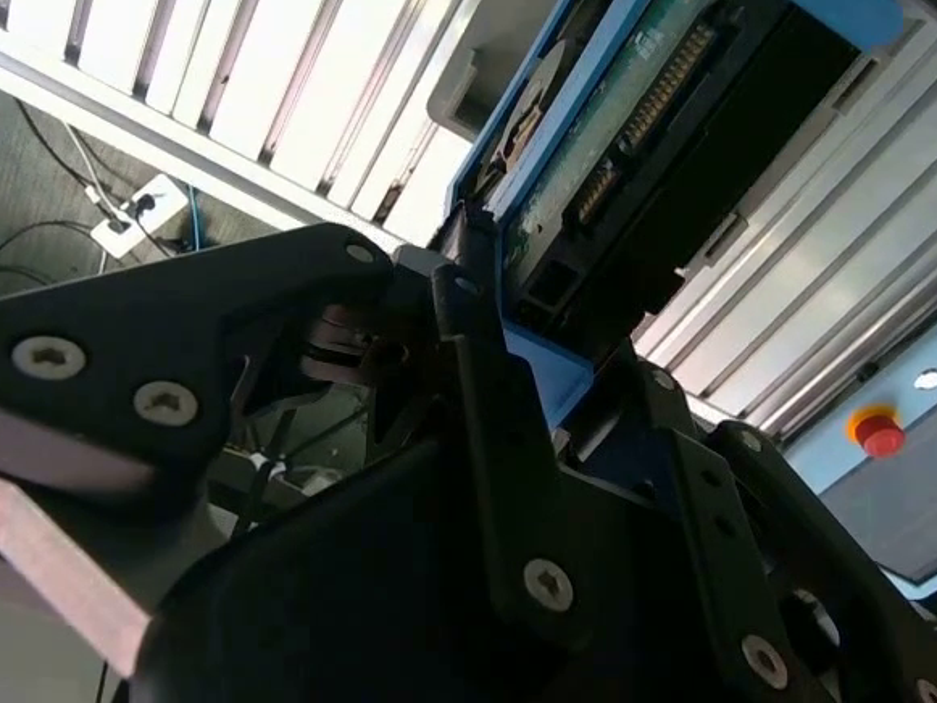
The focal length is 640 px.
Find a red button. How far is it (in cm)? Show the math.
Pixel: (879, 432)
Edges: (862, 419), (895, 452)
Apparent size = √((895 - 862)² + (452 - 419)²) = 47 px
True size ≈ 3.1 cm
Distance = focal length · true size / apparent size = 640 · 3.1 / 47 = 42.2 cm
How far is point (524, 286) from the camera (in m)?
0.128
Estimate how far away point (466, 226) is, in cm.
15.4
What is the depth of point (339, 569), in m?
0.063
